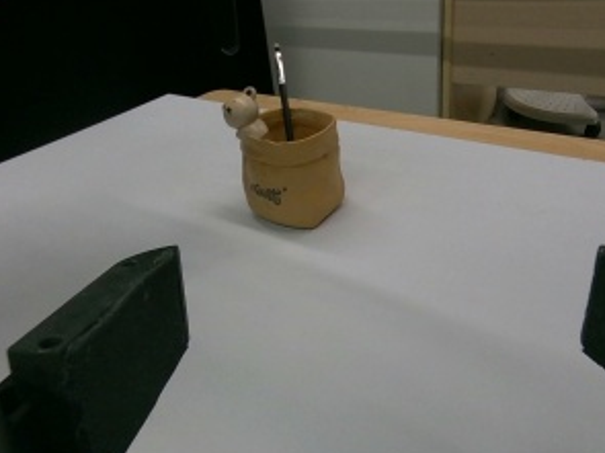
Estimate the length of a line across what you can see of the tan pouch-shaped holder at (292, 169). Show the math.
True size ≈ 7.6 cm
Edge pixels: (242, 171), (338, 166)
Size in pixels = √((338 - 242)² + (171 - 166)²) = 96 px
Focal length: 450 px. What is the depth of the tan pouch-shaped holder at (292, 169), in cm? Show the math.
Depth = focal length · true size / size in pixels = 450 · 7.6 / 96 = 35.6 cm
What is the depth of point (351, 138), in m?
0.497
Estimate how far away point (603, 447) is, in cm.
19.7
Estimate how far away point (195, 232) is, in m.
0.372
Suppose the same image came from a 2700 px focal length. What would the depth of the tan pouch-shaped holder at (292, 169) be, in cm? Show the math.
Depth = focal length · true size / size in pixels = 2700 · 7.6 / 96 = 213.8 cm
